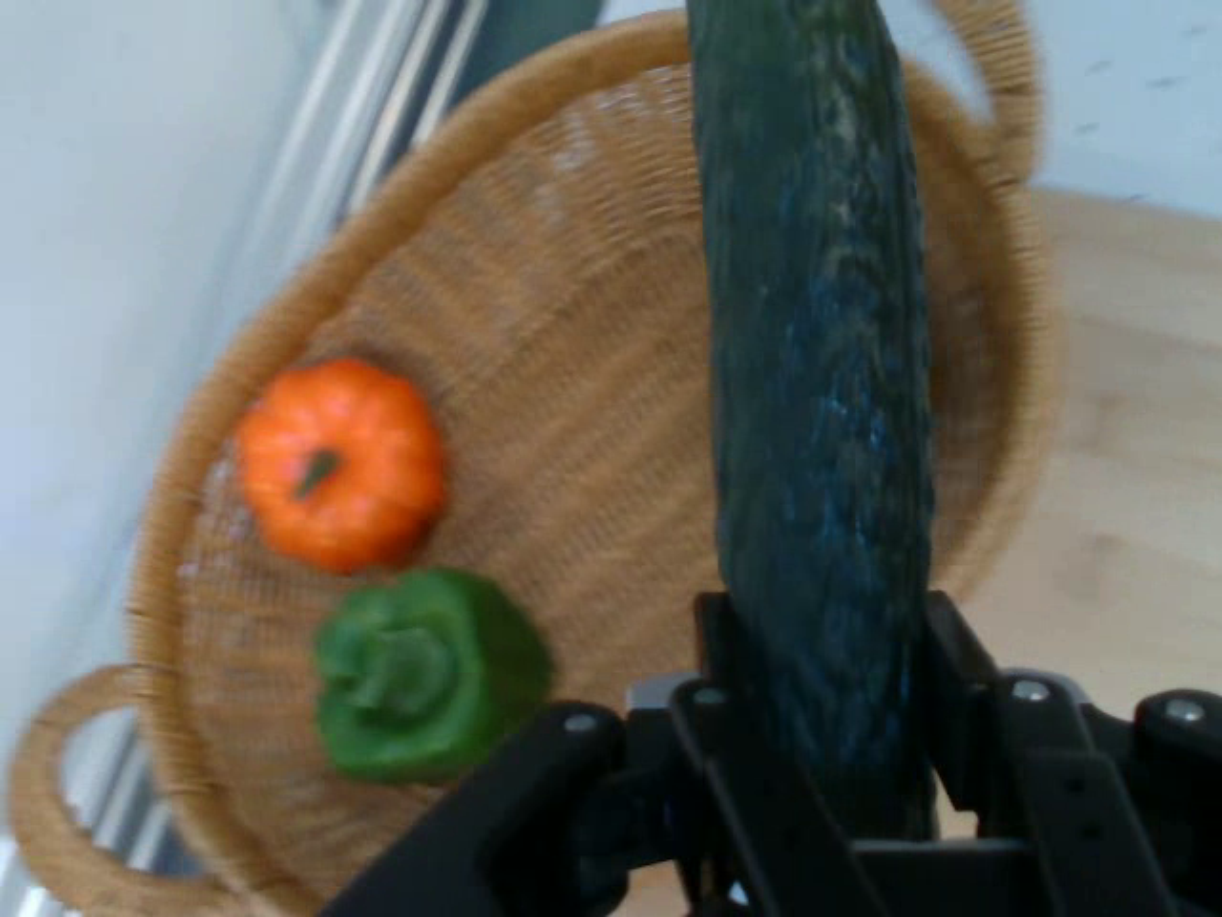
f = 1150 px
Query: In the picture, if the green bell pepper seen at (421, 673) slid a little to the left, would the sideways gap between the green bell pepper seen at (421, 673) and the cucumber seen at (812, 362) widen?
Result: Yes
Query: If you average the pixel positions of the cucumber seen at (812, 362) and the small orange pumpkin seen at (346, 467), is the result to the left or right of the cucumber seen at (812, 362)?
Result: Left
Query: Suppose a radar at the camera lens pinged once. Would the echo off the green bell pepper seen at (421, 673) arrive after the echo off the cucumber seen at (812, 362)?
Result: Yes
Query: If you covered the left half of this photo with your hand, would most of the small orange pumpkin seen at (346, 467) still be visible?
Result: No
